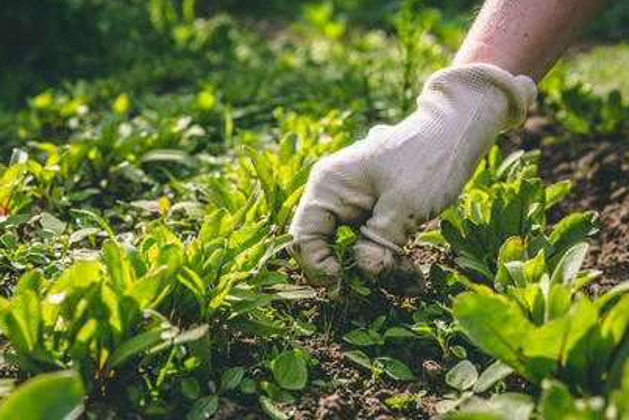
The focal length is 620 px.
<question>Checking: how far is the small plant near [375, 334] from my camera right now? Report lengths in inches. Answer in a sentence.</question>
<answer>Relative to the camera, the small plant near [375, 334] sits at a depth of 16.3 in.</answer>
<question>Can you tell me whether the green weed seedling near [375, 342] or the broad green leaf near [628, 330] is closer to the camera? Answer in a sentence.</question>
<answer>When the green weed seedling near [375, 342] and the broad green leaf near [628, 330] are compared by distance to the camera, the closer is the broad green leaf.</answer>
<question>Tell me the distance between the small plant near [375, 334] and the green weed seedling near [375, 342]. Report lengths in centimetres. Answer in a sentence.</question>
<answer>The straight-line distance between the small plant near [375, 334] and the green weed seedling near [375, 342] is 0.6 cm.</answer>
